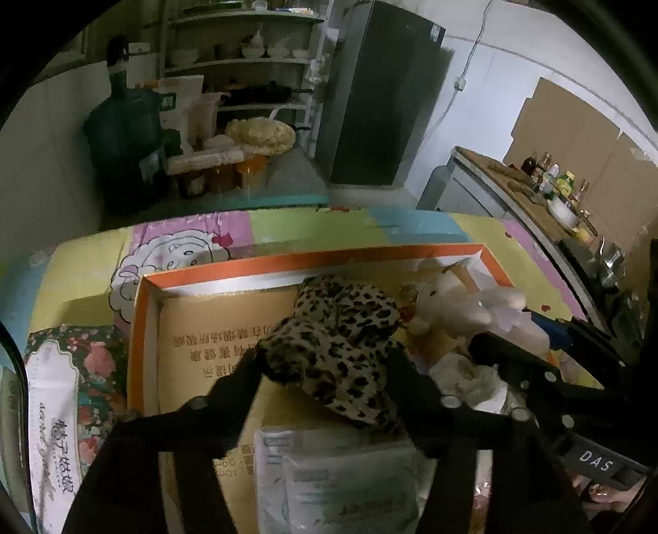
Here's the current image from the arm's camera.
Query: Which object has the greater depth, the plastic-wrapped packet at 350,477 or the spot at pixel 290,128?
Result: spot at pixel 290,128
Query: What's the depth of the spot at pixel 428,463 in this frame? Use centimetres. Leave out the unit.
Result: 8.7
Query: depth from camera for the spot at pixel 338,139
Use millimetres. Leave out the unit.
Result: 1511
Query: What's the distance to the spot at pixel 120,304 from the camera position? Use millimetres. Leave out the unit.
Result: 147
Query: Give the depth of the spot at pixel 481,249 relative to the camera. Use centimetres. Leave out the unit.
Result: 22.3
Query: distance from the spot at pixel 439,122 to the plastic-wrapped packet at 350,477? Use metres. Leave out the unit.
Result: 2.087
